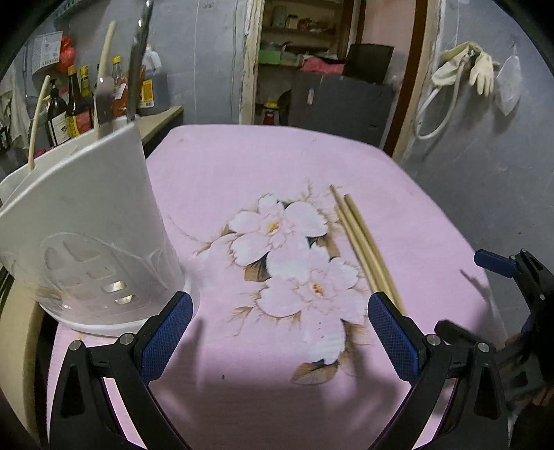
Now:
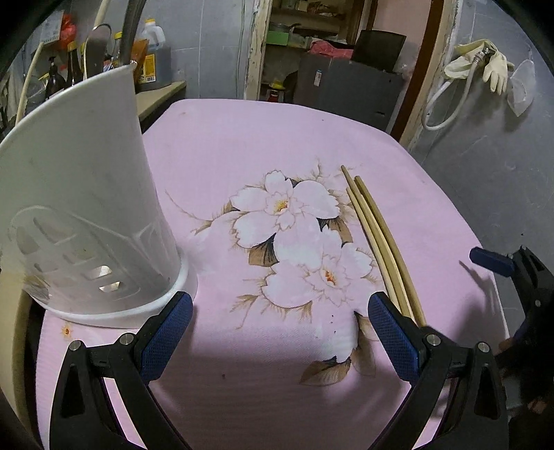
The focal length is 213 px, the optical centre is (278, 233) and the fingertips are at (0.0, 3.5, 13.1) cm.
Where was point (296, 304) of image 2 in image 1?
[287, 314]
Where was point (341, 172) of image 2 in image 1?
[331, 191]
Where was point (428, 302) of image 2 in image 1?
[416, 308]
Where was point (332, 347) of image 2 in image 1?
[320, 350]
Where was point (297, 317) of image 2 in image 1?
[288, 325]
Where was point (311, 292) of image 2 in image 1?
[300, 303]
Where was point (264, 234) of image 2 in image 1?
[257, 253]
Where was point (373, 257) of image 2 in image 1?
[360, 269]
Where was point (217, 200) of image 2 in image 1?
[215, 223]
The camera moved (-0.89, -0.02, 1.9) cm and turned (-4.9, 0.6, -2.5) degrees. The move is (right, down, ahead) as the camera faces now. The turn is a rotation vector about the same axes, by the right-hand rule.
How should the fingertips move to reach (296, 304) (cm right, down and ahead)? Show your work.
Same point in image 1: (287, 314)
Lens distortion: small
With the camera's turn undone = (287, 314) rotated by (4.9, -0.6, 2.5) degrees = (281, 294)
Shift in x = 281 − 296 = -15 px
Pixels from centre = 281 − 278 = 3 px
Depth = (focal length × move right − pixels from centre × move ahead) / shift = (213 × (-0.89) − 3 × 1.9) / (-15) = (-189.57 − 5.7) / (-15) = -195.27 / (-15) = 13.0 cm
Right of the camera ≈ 1.2 cm
Down from the camera ≈ 4.6 cm
From the fingertips = (right, down, depth) − fingertips = (1.2, 4.6, 13.0) − (0.0, 3.5, 13.1) = (1.2, 1.1, -0.1) cm
Would closing now pinch that exact spot? maybe
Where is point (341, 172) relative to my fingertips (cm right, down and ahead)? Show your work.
Same point in image 1: (331, 191)
Lens distortion: too large to triangulate
Estimated depth ≈ 23.7 cm
Right of the camera ≈ 7.5 cm
Down from the camera ≈ -7.2 cm
From the fingertips = (right, down, depth) − fingertips = (7.5, -7.2, 23.7) − (0.0, 3.5, 13.1) = (7.5, -10.7, 10.6) cm
Would closing now pinch that exact spot? no
